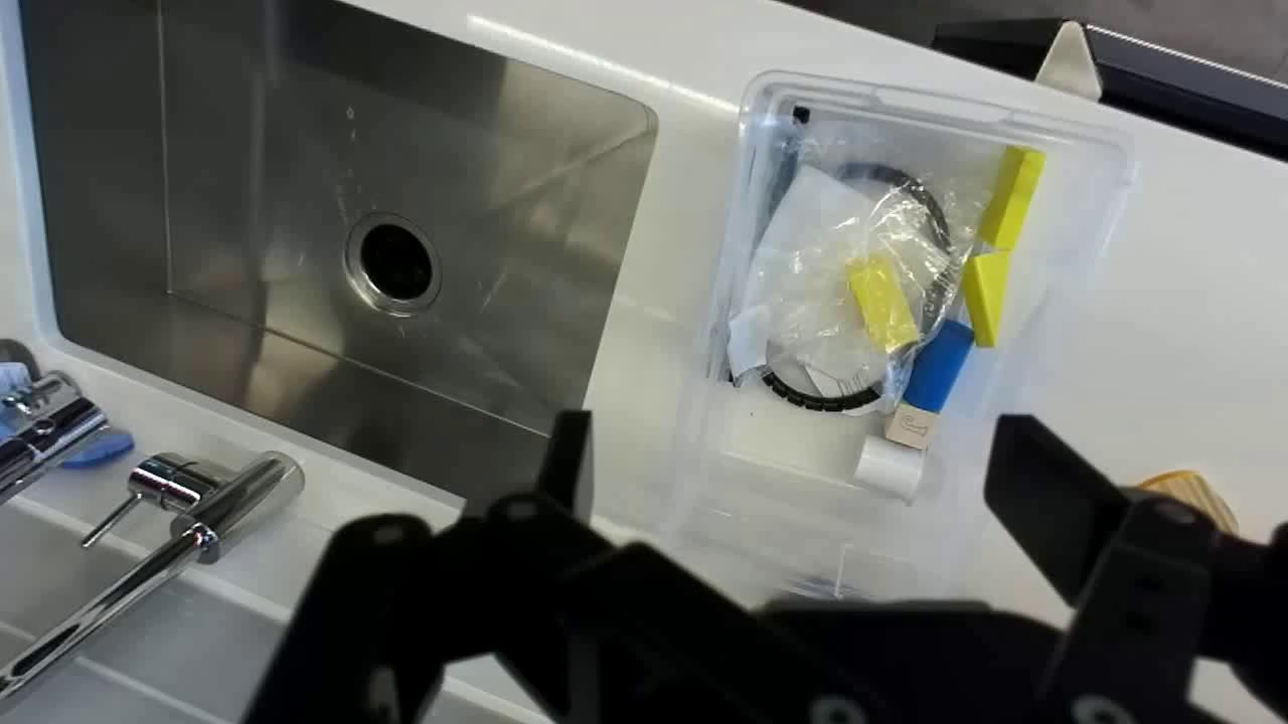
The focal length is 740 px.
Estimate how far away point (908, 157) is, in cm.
48.2
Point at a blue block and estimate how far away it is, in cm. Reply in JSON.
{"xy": [939, 364], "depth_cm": 50.8}
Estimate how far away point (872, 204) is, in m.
0.488
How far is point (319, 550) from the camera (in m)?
0.743
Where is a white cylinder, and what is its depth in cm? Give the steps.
Position in the image: (891, 467)
Opposite edges: (859, 457), (922, 479)
Span in pixels = sqrt((922 - 859)^2 + (479 - 457)^2) = 67 px
Real span ≈ 4.6 cm
Depth = focal length * real span / span in pixels = 740 * 4.6 / 67 = 50.8 cm
